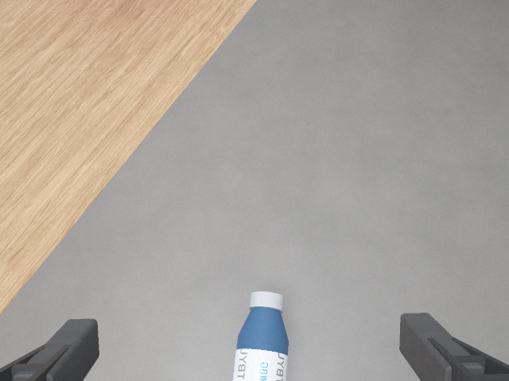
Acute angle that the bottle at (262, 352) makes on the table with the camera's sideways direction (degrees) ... 84 degrees
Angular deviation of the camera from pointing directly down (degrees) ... 28 degrees
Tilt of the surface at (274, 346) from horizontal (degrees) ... 29 degrees
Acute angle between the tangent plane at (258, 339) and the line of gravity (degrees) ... 80 degrees
